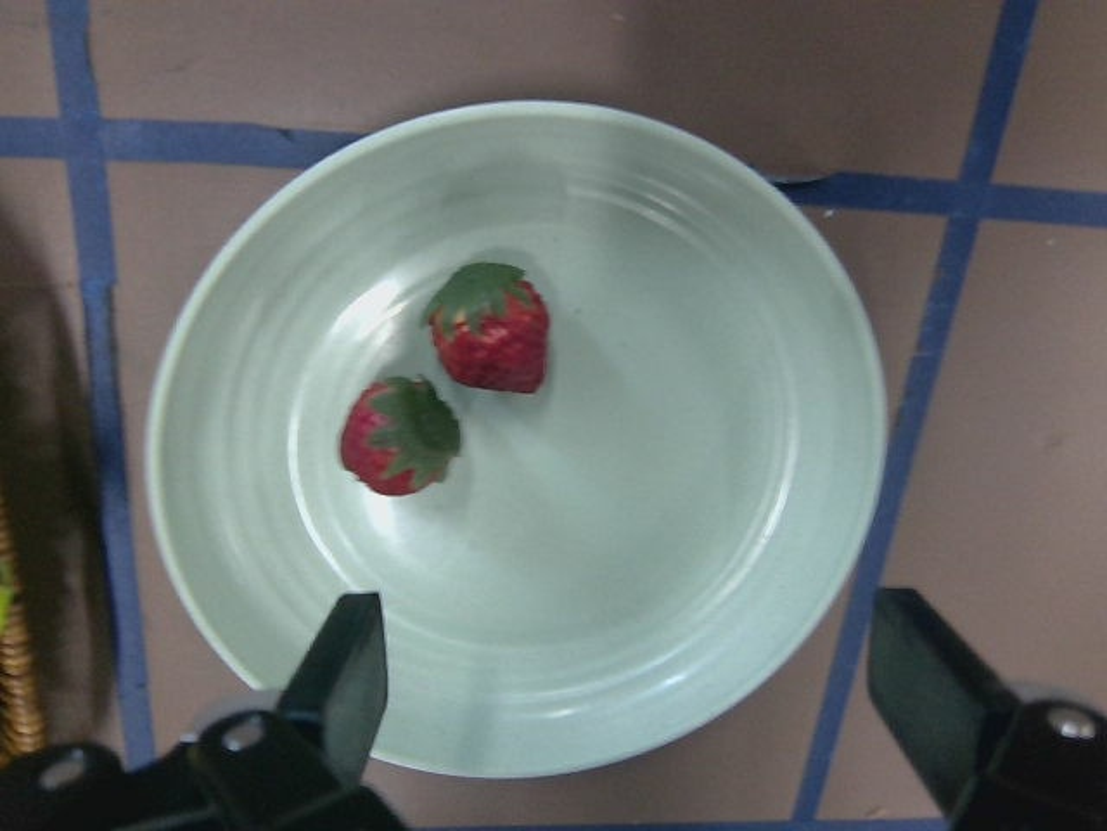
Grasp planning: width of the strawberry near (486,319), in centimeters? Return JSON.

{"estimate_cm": 3.2}

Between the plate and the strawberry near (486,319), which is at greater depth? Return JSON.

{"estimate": "plate"}

